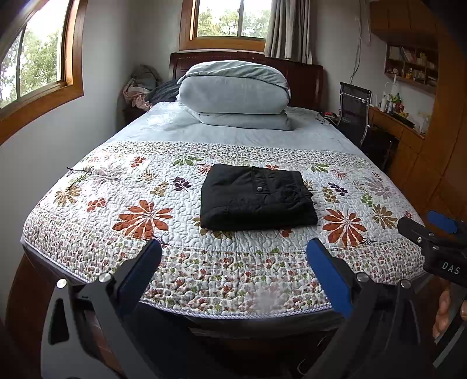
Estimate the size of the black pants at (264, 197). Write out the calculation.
Real size ~ 31.8 cm
Opposite edges: (200, 197), (311, 197)
Size in the image = 311 - 200 = 111 px
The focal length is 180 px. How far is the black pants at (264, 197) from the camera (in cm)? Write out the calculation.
Depth = focal length * real size / size in the image = 180 * 31.8 / 111 = 51.6 cm
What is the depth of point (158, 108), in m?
1.207
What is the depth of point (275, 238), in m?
0.449
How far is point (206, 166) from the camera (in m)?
0.745
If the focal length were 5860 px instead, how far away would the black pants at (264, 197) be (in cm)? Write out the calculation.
Depth = focal length * real size / size in the image = 5860 * 31.8 / 111 = 1678.8 cm
